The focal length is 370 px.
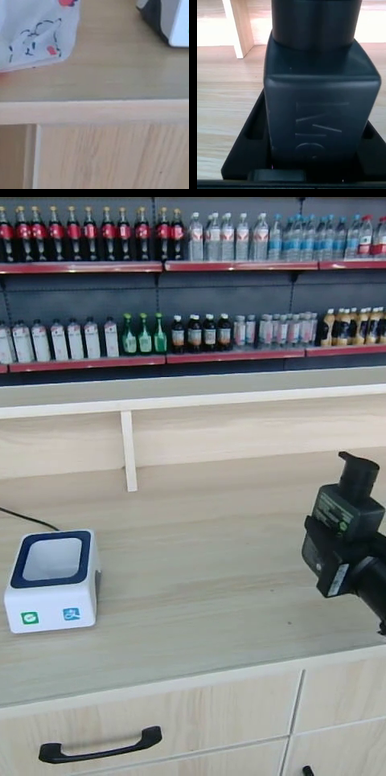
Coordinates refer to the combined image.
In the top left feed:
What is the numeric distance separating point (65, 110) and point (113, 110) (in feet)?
0.134

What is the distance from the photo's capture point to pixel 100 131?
336mm

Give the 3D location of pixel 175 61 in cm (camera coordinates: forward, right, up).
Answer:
(37.1, 7.6, 3.1)

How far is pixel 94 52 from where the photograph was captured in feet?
1.189

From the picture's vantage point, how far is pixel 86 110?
292 mm

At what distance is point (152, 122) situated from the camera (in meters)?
0.343

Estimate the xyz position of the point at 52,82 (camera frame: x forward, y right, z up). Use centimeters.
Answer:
(30.4, -3.7, 1.0)

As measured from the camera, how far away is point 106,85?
315 millimetres

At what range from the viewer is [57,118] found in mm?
293

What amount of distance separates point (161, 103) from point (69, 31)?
10.2 centimetres

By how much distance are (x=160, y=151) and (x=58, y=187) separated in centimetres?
10.7

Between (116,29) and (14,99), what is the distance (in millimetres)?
184

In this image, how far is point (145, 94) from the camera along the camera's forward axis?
31.9cm

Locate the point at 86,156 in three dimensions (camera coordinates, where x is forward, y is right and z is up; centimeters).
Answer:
(34.6, -1.0, -6.0)

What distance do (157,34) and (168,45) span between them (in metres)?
0.027

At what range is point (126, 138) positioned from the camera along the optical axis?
352 mm

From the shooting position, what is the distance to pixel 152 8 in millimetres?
394
